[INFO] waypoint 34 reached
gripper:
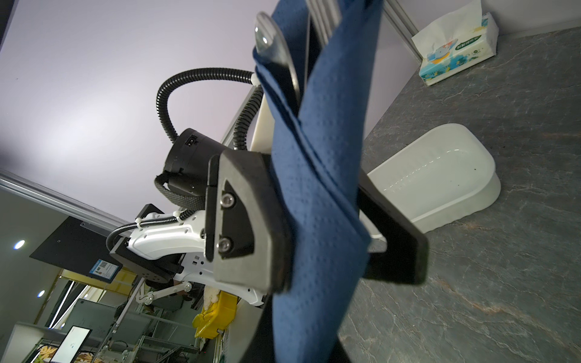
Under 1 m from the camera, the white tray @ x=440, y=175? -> yep
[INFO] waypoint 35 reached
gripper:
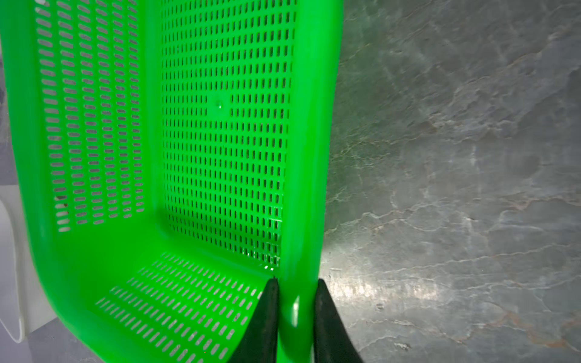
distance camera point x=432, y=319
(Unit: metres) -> 0.151 m
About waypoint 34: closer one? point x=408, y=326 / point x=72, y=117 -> point x=408, y=326
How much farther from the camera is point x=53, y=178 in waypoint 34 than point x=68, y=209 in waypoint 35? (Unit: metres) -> 0.447 m
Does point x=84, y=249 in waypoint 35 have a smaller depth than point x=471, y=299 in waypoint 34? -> yep
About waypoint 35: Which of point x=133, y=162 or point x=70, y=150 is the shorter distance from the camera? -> point x=70, y=150
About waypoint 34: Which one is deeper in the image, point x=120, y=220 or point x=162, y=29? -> point x=120, y=220
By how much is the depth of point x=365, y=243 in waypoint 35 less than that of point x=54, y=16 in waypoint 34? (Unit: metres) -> 0.342 m
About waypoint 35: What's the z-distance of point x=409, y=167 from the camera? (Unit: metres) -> 0.146 m
